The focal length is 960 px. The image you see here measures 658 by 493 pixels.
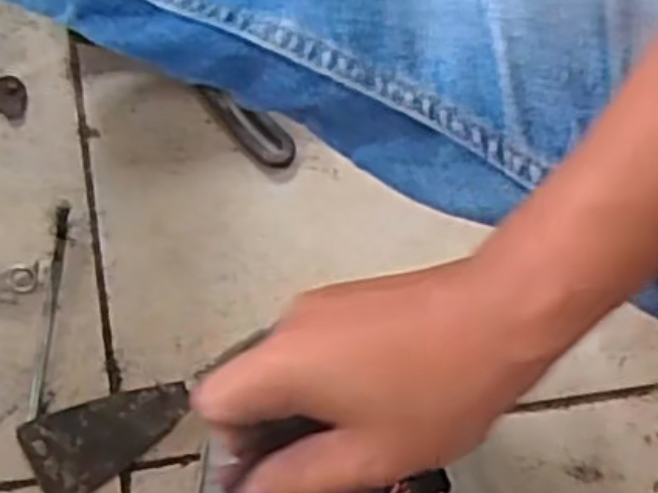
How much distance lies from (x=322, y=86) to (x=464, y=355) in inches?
5.61

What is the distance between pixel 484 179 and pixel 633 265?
0.100 meters

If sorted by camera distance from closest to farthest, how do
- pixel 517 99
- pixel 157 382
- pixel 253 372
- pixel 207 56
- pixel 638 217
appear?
pixel 638 217
pixel 253 372
pixel 517 99
pixel 207 56
pixel 157 382

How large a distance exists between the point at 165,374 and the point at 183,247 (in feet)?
0.290

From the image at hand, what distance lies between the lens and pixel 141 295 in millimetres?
621

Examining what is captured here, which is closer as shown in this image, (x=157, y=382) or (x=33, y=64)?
(x=157, y=382)

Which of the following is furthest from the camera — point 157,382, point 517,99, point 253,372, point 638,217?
point 157,382

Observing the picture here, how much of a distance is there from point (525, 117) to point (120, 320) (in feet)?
1.107

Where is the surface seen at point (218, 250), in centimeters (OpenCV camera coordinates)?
(-7.4, 0.3, 63.6)

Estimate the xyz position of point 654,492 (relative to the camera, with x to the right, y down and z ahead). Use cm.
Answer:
(20.3, 15.5, 60.7)

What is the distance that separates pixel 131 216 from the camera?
64.0 cm

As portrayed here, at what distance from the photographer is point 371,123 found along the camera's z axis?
41.1cm

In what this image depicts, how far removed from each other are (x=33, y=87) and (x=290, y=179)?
7.46 inches

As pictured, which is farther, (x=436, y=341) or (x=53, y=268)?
(x=53, y=268)

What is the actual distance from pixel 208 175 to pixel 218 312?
97 mm

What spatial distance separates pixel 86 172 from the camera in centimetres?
64.7

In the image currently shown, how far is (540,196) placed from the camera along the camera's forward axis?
1.035 feet

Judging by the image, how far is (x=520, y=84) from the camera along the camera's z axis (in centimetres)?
36.6

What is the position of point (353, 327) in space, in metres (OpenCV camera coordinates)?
(0.008, 0.027, 0.318)

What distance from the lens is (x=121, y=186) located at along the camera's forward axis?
2.119 feet

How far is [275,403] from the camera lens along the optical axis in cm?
32.5

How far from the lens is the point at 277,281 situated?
632mm

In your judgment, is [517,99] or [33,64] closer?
[517,99]
